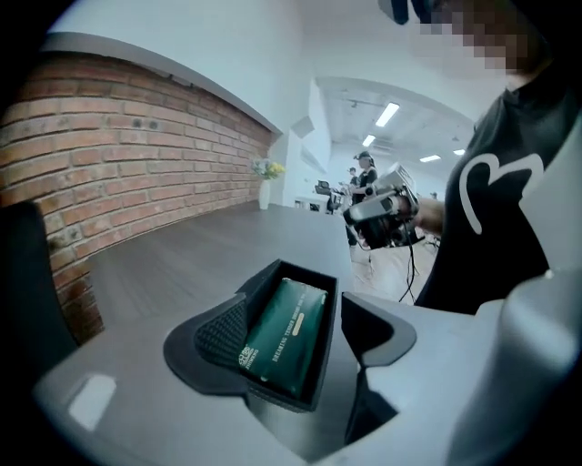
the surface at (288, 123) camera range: 43.0 inches
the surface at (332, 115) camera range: 127.3 inches
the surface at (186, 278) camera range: 11.2 inches
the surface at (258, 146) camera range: 41.8 inches
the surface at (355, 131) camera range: 158.9 inches
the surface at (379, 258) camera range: 85.2 inches
